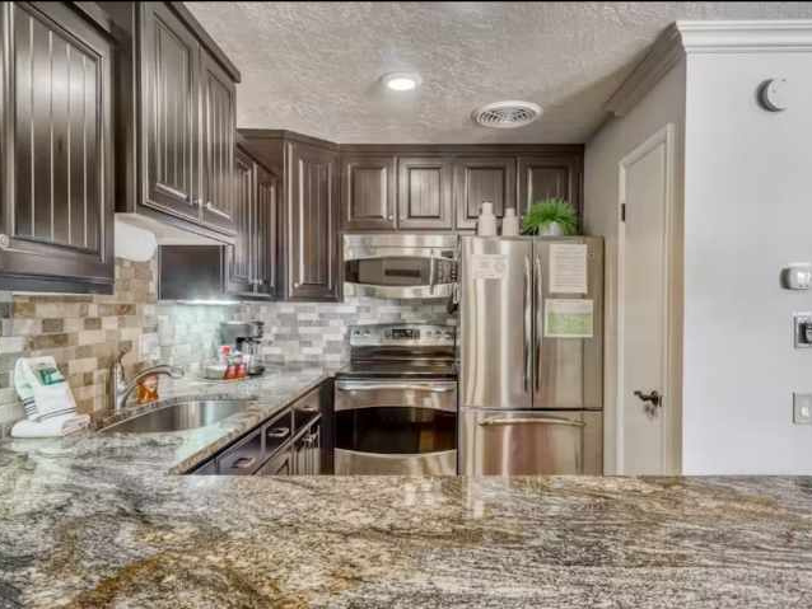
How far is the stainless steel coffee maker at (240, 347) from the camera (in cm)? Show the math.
Opposite edges: (250, 320), (250, 375)
True span: about 29.8 cm
Span in pixels = 375 - 320 = 55 px
Focal length: about 490 px
Distance from the camera = focal length * true span / span in pixels = 490 * 29.8 / 55 = 265.5 cm
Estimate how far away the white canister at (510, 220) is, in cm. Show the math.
Opposite edges: (510, 207), (510, 236)
True span: about 15.2 cm
Span in pixels = 236 - 207 = 29 px
Distance from the camera = focal length * true span / span in pixels = 490 * 15.2 / 29 = 256.8 cm
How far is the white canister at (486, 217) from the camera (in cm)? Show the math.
Opposite edges: (487, 201), (487, 236)
True span: about 18.0 cm
Span in pixels = 236 - 201 = 35 px
Distance from the camera = focal length * true span / span in pixels = 490 * 18.0 / 35 = 252.0 cm
